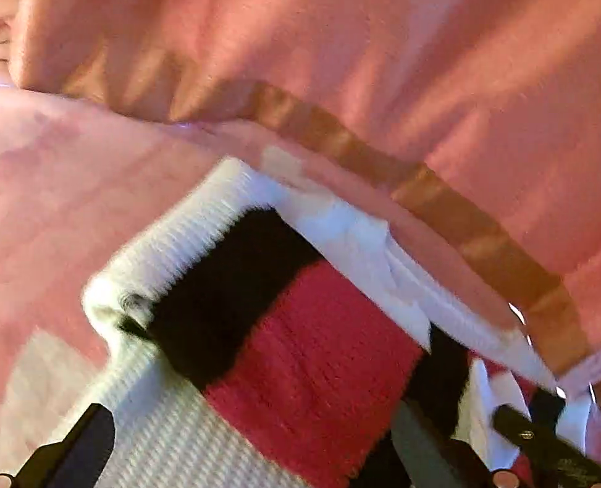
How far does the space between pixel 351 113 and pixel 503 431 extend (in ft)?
0.887

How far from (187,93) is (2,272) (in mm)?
225

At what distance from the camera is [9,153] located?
0.728 ft

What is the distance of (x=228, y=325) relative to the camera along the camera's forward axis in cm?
18.8

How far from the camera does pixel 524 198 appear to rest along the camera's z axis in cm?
33.5

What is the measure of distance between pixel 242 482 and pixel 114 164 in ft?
0.795

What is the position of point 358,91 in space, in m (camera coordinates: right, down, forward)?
(0.052, -0.130, 0.303)

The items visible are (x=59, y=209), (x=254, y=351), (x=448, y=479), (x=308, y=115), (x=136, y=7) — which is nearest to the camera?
(x=448, y=479)

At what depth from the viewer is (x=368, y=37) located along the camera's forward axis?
0.261m

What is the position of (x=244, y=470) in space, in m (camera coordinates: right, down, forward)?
(-0.025, 0.110, 0.161)

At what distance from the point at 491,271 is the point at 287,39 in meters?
0.330

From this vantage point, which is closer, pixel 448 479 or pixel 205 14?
pixel 448 479

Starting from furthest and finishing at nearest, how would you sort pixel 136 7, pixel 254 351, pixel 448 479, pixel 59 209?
pixel 136 7 → pixel 59 209 → pixel 254 351 → pixel 448 479

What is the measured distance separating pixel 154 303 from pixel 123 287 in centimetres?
1.8

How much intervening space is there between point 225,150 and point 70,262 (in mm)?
189

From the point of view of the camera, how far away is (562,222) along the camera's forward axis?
0.335m

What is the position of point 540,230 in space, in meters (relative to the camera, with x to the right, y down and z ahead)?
(0.259, -0.024, 0.351)

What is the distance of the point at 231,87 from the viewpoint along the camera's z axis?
1.031 feet

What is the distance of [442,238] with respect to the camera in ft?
1.350

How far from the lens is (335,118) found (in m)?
0.334

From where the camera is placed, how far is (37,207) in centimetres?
21.0

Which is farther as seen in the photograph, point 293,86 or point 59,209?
point 293,86

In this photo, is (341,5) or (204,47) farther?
(204,47)
